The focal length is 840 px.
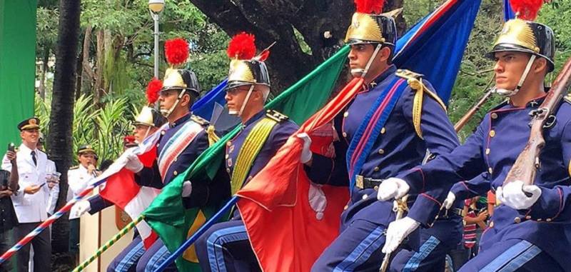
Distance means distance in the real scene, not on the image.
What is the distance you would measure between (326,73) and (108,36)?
58.8ft

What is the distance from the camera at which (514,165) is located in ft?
11.8

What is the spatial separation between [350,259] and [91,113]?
53.1 ft

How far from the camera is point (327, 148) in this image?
5.71 m

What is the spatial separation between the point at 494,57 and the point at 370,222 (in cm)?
119

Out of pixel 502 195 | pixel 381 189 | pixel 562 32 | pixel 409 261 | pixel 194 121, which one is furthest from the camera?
pixel 562 32

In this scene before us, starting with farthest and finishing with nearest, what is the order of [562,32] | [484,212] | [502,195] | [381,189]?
1. [562,32]
2. [484,212]
3. [381,189]
4. [502,195]

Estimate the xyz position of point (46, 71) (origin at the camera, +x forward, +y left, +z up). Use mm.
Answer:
(27375, 7744, 2107)

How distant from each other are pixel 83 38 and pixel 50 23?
237cm

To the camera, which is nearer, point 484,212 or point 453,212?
point 453,212

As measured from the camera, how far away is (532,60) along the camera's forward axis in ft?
13.0

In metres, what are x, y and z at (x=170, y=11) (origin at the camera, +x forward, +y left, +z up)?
(21.55, 2.92, 3.19)

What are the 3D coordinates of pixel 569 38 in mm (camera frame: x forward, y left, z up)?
(13742, -4631, 1580)

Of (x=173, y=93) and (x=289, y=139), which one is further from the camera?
(x=173, y=93)

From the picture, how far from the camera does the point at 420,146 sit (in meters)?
4.90

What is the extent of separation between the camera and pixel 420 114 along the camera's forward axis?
4762 millimetres

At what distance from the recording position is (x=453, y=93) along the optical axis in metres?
14.3

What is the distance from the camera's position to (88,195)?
314 inches

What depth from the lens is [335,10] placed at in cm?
851

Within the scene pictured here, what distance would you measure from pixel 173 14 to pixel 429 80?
1665 cm

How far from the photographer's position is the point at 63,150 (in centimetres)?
1245

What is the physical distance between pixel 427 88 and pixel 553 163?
1.19 metres

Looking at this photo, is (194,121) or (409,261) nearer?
(409,261)
